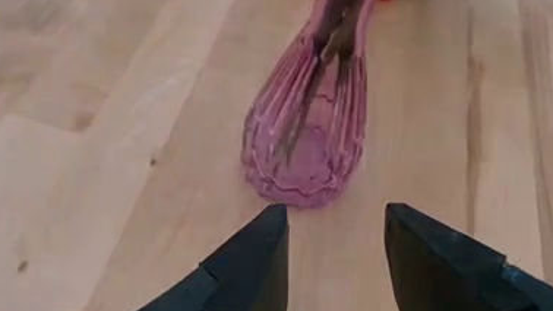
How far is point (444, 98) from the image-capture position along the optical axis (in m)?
0.346

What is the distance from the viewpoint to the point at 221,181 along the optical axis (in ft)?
0.929

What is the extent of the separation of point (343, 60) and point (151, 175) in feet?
0.444

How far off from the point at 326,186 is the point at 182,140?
96mm

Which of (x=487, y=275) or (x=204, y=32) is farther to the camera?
(x=204, y=32)

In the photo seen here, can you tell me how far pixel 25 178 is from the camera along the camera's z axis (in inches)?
10.53

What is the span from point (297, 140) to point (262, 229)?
0.500 ft

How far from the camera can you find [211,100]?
12.46 inches

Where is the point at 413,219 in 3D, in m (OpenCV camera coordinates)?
(0.027, 0.013, 0.094)

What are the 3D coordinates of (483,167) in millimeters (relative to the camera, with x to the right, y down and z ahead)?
(140, 8, 315)

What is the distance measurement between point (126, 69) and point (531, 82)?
30.8 centimetres

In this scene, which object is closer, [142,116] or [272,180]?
[272,180]

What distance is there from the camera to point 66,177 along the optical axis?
27.1 centimetres

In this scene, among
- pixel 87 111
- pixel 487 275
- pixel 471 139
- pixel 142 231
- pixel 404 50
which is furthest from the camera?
pixel 404 50

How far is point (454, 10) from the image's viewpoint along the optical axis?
408mm

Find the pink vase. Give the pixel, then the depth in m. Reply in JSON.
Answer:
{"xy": [309, 121], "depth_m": 0.232}

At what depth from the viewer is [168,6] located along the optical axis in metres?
0.362

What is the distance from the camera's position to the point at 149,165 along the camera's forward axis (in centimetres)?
28.3
